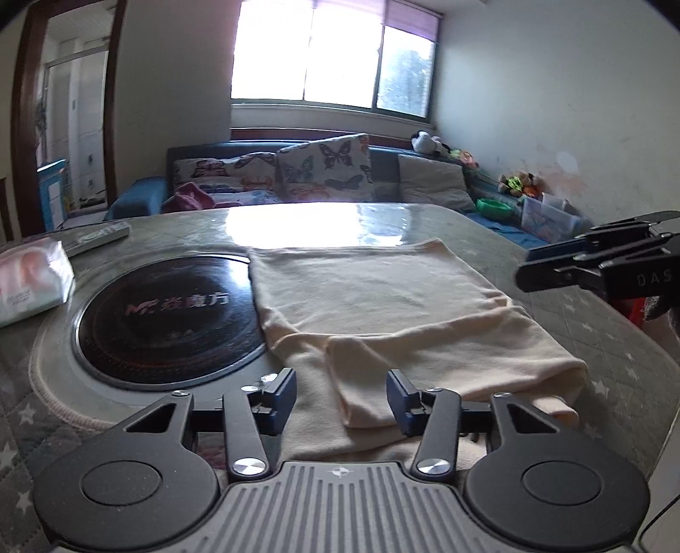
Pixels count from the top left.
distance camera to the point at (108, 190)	1542 mm
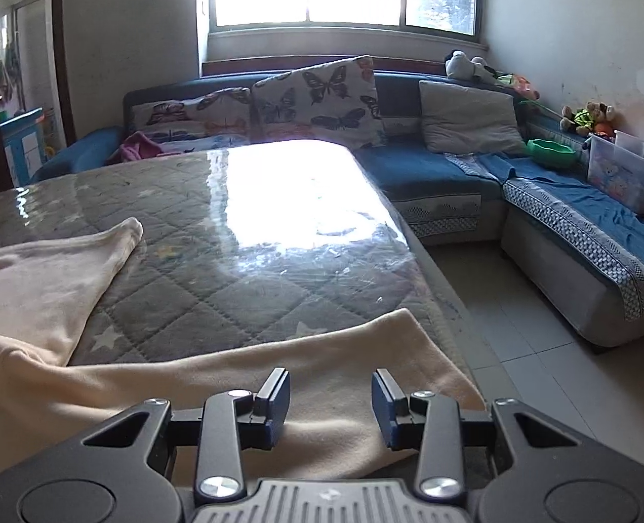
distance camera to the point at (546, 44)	1791 mm
